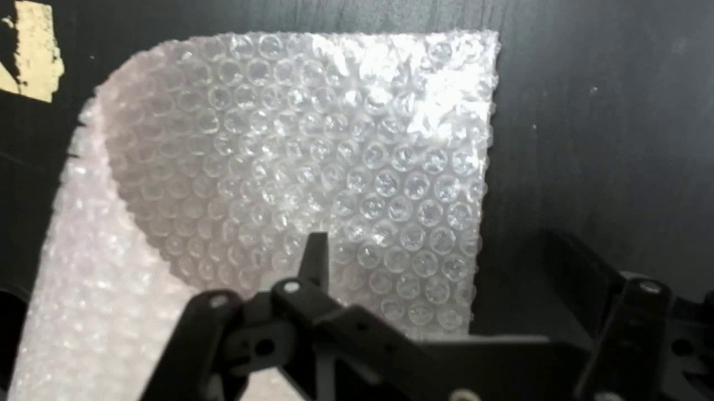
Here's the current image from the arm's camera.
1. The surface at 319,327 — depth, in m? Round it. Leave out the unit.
0.09
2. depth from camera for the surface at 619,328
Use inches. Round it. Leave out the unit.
4
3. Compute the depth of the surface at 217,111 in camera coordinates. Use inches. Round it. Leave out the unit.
7
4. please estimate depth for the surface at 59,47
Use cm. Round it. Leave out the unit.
20
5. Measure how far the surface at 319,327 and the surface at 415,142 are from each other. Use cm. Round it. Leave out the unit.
9
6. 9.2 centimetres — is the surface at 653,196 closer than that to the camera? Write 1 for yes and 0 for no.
0
